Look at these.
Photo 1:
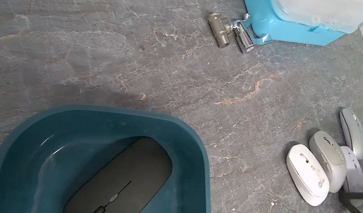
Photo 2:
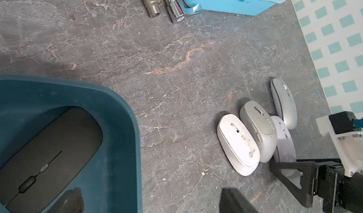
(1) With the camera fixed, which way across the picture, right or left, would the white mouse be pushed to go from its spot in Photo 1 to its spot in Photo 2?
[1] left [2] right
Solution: [1] left
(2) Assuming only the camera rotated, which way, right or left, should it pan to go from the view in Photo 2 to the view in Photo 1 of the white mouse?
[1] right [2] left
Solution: [2] left
